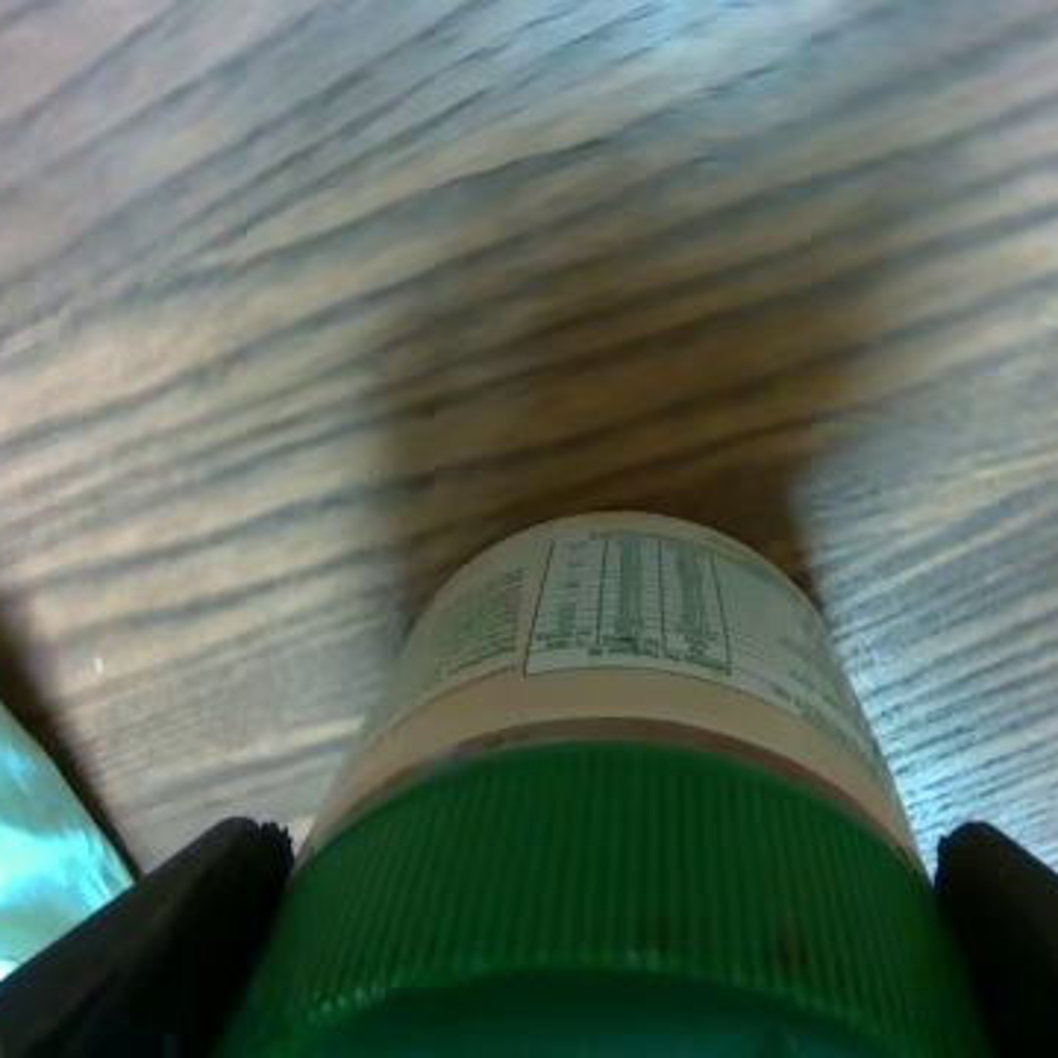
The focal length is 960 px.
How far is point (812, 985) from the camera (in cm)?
6.2
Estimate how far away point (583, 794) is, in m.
0.07
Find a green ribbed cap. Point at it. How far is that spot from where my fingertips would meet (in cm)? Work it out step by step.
Where the fingertips would meet: at (613, 875), depth: about 9.5 cm
Green ribbed cap: at (606, 897), depth: about 6.4 cm
Ahead = object depth - fingertip depth = 6.4 - 9.5 = -3.1 cm
Right of the fingertips: about 0.0 cm
Down from the fingertips: about -1.0 cm
Total distance = sqrt(ahead^2 + right^2 + down^2) = sqrt((-3.1)^2 + 0.0^2 + (-1.0)^2) = 3.3 cm
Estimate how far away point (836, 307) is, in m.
0.13
